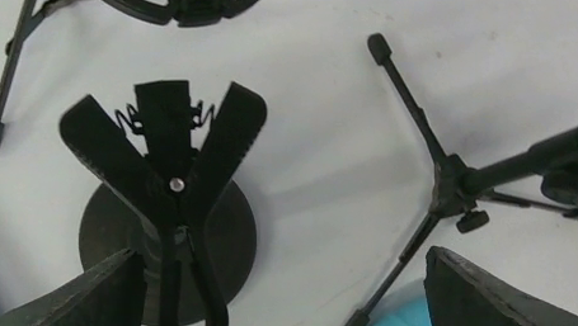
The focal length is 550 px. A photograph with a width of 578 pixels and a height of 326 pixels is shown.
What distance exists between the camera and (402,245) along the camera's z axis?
0.381 meters

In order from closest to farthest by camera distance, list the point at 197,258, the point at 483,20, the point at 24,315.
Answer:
the point at 24,315 < the point at 197,258 < the point at 483,20

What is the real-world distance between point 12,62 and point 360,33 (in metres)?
0.235

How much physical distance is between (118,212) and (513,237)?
280 millimetres

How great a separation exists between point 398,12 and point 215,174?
0.324 metres

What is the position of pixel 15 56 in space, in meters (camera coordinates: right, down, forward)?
(-0.161, -0.062, 0.323)

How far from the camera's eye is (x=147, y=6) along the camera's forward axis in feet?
0.674

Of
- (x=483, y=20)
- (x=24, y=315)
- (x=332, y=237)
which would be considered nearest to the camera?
(x=24, y=315)

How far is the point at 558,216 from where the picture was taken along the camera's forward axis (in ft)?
1.351

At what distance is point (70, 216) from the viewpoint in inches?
13.37

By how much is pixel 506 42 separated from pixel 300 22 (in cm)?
16.6

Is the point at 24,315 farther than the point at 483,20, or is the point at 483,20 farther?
the point at 483,20

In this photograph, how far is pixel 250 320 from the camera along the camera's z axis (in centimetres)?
34.8

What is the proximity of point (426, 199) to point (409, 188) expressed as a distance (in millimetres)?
15

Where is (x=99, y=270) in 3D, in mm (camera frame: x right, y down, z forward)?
(-42, 24, 120)

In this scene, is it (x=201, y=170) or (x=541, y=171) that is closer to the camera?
(x=201, y=170)

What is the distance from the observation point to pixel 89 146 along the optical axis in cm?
13.3

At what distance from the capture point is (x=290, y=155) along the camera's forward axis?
1.241 feet

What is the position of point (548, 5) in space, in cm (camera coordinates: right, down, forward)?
(21.1, -12.8, 45.3)

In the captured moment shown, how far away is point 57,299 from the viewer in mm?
101

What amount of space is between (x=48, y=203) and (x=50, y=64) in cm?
9.2

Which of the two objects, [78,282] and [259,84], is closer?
[78,282]

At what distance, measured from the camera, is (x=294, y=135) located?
38.2 centimetres
